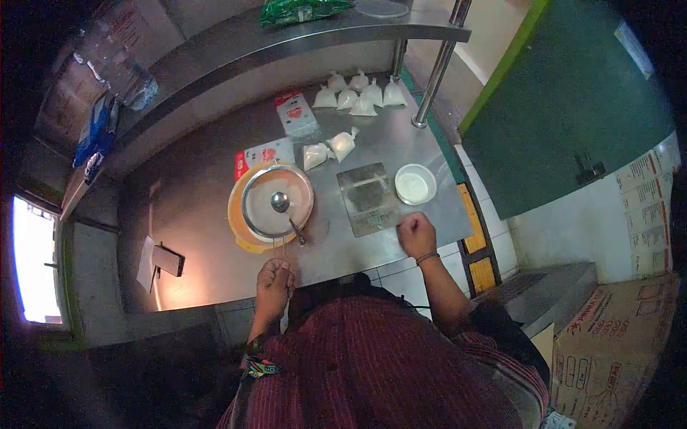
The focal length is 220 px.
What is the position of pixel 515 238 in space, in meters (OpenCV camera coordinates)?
(1.145, 0.125, 1.220)

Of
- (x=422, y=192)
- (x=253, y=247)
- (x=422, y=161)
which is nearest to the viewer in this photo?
(x=253, y=247)

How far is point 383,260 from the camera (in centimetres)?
57.2

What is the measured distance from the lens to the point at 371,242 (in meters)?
0.58

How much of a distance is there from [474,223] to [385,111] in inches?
42.06

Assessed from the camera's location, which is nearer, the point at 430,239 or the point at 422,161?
the point at 430,239

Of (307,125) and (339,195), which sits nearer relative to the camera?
(339,195)

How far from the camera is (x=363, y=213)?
1.923 ft

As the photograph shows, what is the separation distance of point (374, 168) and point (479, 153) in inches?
45.12

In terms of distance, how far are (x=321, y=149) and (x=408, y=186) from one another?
264mm

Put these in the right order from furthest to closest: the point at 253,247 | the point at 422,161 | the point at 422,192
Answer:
the point at 422,161 → the point at 422,192 → the point at 253,247

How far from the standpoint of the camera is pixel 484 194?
1327 mm

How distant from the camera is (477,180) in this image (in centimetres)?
136.9

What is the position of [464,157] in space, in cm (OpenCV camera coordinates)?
(83.8, -46.4, 142.6)

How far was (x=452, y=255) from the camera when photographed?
1353 millimetres

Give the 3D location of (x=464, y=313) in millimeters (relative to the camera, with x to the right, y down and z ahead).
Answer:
(232, 191, 379)

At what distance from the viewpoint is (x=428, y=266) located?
1.526ft

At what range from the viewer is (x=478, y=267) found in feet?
4.16

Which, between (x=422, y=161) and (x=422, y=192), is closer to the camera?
(x=422, y=192)

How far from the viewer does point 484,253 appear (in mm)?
1280

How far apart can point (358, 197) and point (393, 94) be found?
0.40 meters

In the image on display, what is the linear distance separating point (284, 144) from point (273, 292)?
0.46 meters

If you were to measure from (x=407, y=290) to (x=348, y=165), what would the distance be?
3.121 feet
